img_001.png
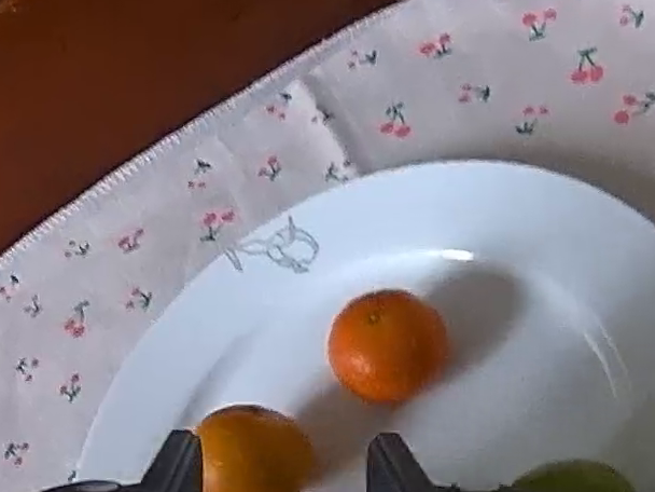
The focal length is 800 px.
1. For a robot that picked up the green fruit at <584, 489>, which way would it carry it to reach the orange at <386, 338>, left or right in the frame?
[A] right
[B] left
B
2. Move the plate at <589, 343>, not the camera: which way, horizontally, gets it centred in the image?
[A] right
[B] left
B
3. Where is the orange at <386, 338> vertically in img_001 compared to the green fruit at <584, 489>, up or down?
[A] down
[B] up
B
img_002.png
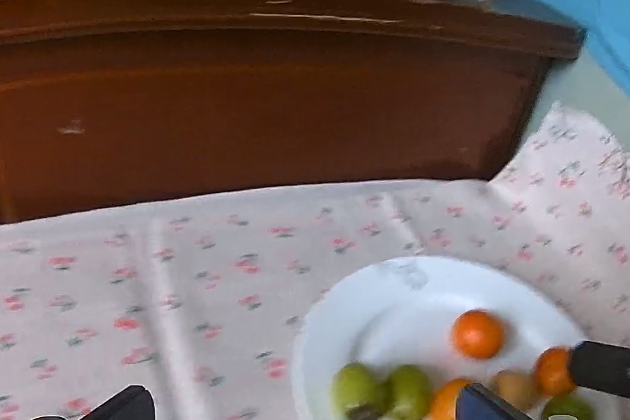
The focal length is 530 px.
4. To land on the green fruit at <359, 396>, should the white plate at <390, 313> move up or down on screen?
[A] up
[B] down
B
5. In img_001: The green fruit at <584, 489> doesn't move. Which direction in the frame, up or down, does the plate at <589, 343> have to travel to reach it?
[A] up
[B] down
B
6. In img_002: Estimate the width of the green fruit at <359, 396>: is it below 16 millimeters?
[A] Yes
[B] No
B
